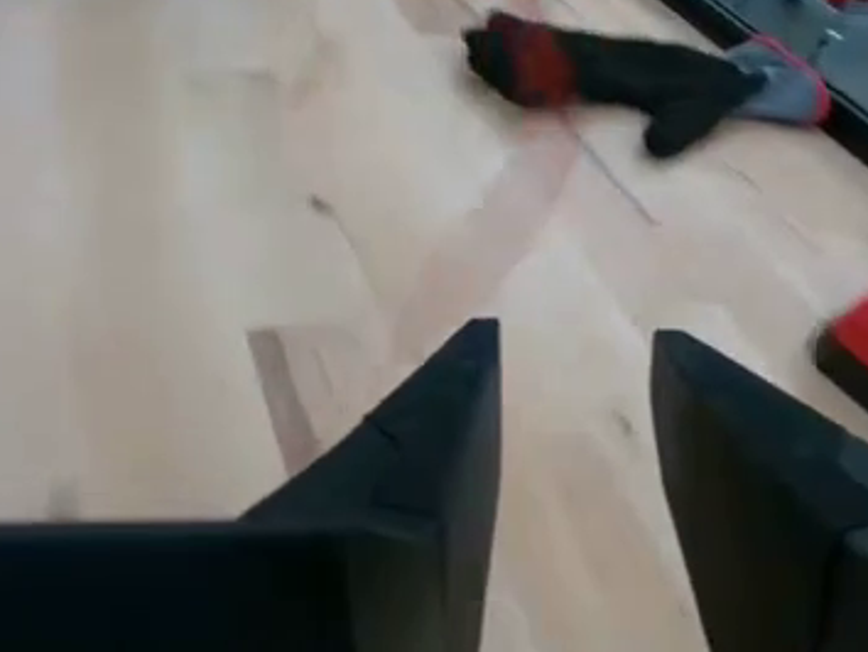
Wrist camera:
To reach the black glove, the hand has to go right.
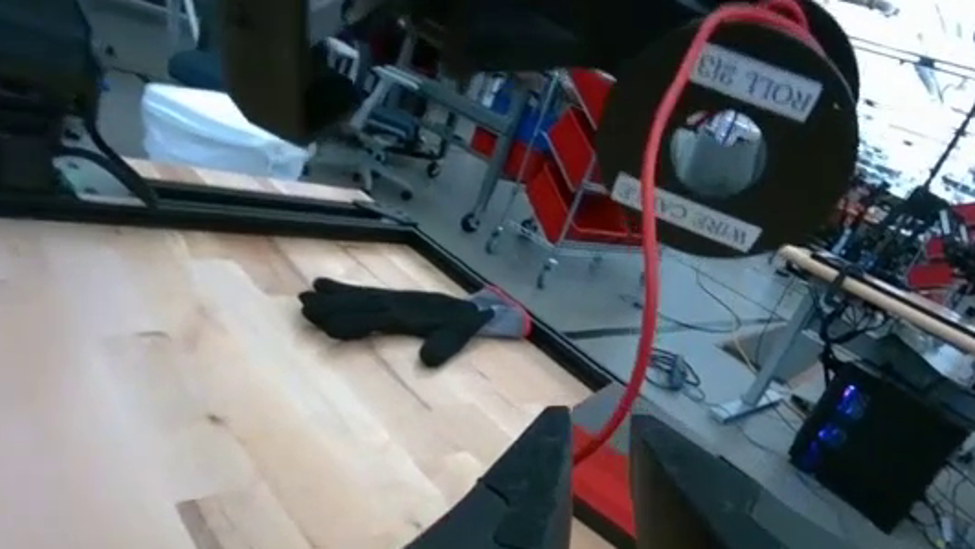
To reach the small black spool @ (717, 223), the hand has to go right.
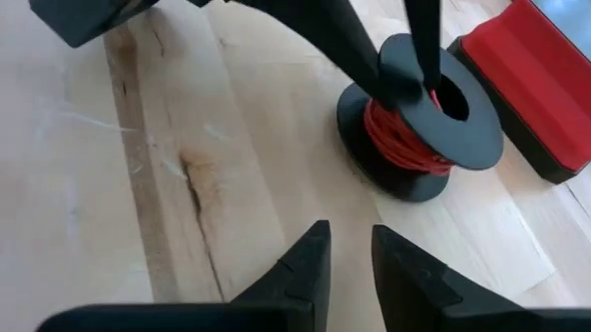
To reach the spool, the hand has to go right.
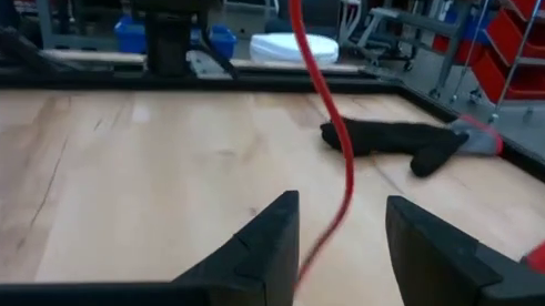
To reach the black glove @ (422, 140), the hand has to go right.
